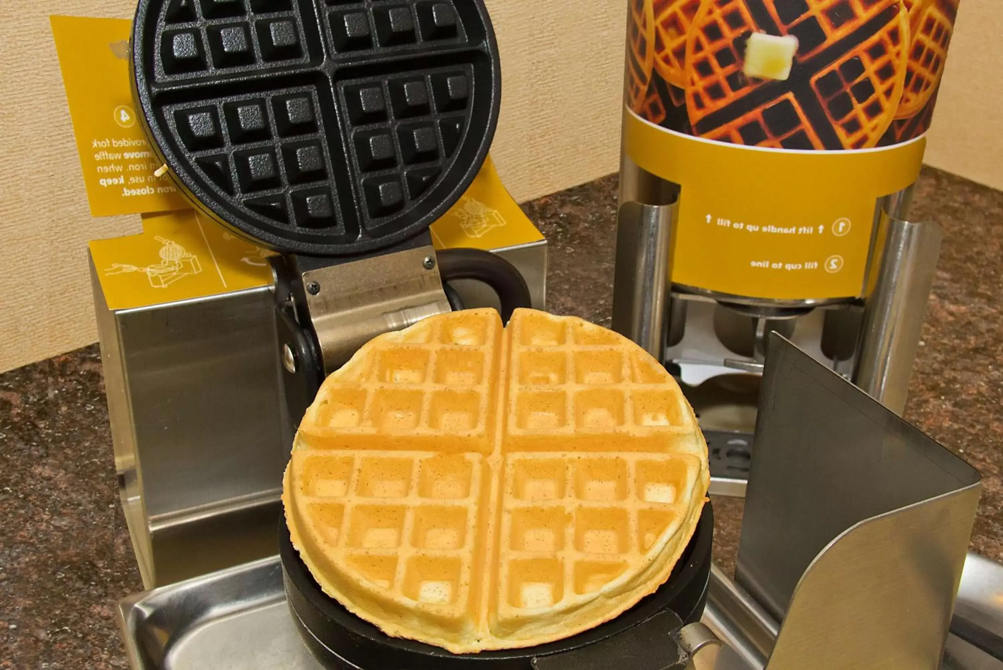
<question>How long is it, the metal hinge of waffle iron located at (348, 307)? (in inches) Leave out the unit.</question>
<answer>3.5</answer>
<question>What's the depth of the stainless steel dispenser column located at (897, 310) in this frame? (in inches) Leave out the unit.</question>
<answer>31.1</answer>
